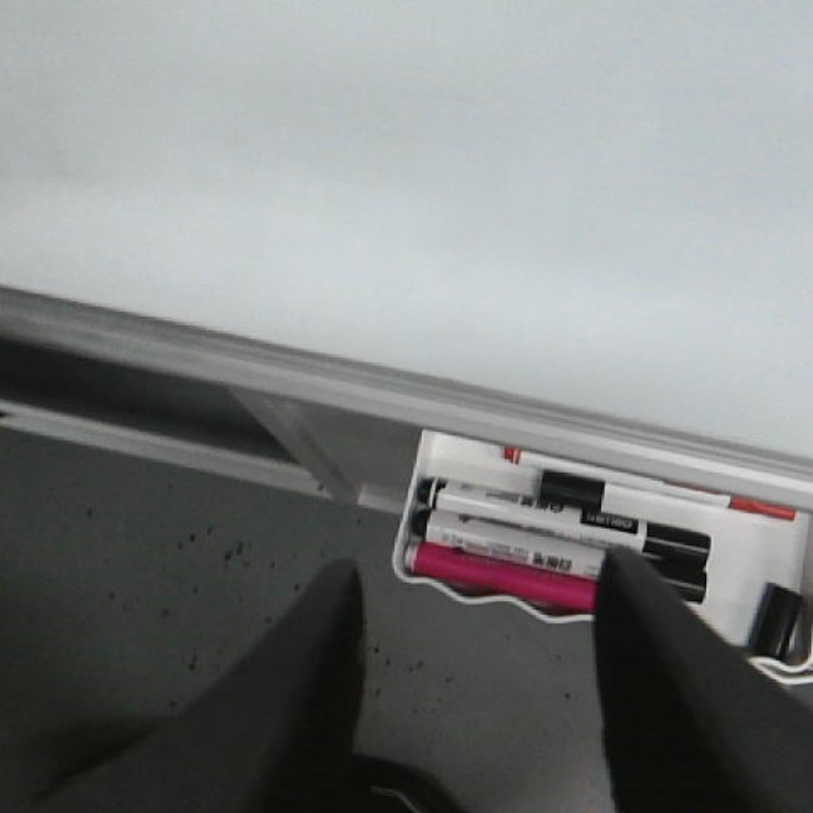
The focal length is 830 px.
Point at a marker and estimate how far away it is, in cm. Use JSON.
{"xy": [600, 529], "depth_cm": 40.8}
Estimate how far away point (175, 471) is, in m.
1.149
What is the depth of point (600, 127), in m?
0.213
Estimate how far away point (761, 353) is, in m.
0.241
